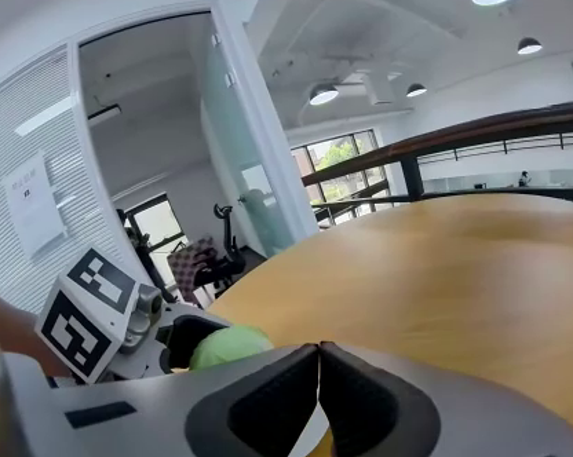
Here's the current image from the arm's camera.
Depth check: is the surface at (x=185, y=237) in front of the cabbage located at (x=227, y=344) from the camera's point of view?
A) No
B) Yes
A
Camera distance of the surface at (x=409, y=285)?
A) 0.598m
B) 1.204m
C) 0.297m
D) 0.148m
C
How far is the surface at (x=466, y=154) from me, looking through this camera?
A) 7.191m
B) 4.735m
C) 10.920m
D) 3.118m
B
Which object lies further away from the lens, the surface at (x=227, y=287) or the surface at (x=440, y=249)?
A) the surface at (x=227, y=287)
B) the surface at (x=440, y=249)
A
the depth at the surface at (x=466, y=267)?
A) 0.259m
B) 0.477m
A
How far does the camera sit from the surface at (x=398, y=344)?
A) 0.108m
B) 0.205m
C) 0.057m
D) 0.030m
B
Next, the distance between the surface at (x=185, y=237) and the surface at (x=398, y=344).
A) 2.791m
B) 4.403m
B
